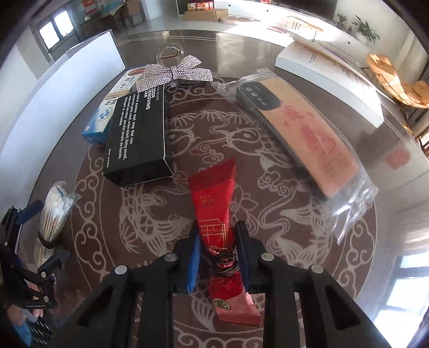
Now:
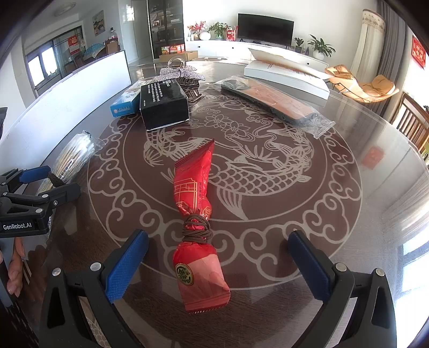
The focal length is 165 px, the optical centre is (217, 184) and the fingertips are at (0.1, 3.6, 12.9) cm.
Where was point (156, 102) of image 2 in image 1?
[121, 161]
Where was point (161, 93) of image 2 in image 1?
[132, 132]
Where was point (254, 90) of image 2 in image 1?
[283, 113]
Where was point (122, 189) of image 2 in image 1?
[105, 269]
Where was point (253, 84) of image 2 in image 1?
[284, 95]
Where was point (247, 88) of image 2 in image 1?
[274, 106]
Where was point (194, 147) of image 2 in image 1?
[175, 236]
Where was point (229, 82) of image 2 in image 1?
[249, 88]
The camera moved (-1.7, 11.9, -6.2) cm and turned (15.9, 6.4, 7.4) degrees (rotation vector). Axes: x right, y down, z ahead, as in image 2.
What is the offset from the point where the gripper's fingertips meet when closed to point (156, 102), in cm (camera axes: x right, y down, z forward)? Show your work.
Same point in image 1: (121, 161)
Lens distortion: too large to triangulate
Depth ~ 16.8 cm
Right of the camera ~ -7.1 cm
Down from the camera ~ -9.7 cm
Offset = (right, down, depth) - fingertips = (-7.1, -9.7, 16.8) - (0.1, 3.6, 12.9) = (-7.2, -13.3, 3.9) cm
Would the fingertips close on that exact spot? no
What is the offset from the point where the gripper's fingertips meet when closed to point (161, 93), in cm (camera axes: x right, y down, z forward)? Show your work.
Same point in image 1: (132, 132)
Lens distortion: too large to triangulate
Depth ~ 18.5 cm
Right of the camera ~ -7.4 cm
Down from the camera ~ -12.0 cm
Offset = (right, down, depth) - fingertips = (-7.4, -12.0, 18.5) - (0.1, 3.6, 12.9) = (-7.5, -15.6, 5.6) cm
Would the fingertips close on that exact spot? no
